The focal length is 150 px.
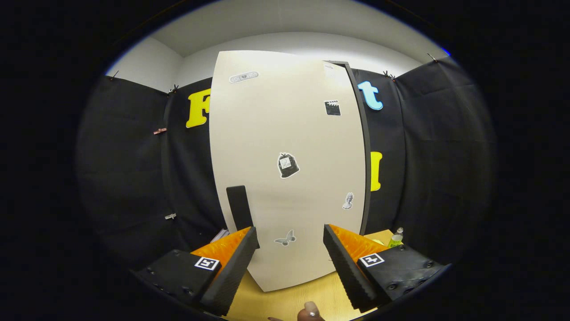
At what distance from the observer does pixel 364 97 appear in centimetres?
74.6

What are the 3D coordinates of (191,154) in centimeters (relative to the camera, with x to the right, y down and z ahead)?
(-59.5, -8.6, 75.1)

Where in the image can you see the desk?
(285, 298)

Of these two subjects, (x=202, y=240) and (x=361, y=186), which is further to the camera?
(x=202, y=240)

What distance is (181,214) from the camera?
75.1cm

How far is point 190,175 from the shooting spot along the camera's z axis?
2.482 feet

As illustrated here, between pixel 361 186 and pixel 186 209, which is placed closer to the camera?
pixel 361 186

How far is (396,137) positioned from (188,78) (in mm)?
1671

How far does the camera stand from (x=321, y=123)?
0.309 m

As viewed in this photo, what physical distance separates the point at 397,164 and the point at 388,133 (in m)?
0.246

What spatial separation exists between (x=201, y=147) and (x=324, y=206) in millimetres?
776

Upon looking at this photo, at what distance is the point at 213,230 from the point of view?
0.808 metres

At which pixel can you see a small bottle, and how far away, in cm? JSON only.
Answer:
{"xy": [395, 237], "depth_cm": 44.4}

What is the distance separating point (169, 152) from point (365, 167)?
1051mm

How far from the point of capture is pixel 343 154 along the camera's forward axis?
0.324m

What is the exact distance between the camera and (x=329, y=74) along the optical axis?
301 mm

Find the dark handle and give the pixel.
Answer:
[239,207]

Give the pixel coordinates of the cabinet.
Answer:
[285,147]

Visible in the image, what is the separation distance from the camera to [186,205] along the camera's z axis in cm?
75.9

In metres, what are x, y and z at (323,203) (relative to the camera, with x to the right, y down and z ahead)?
(0.083, 0.101, 0.329)
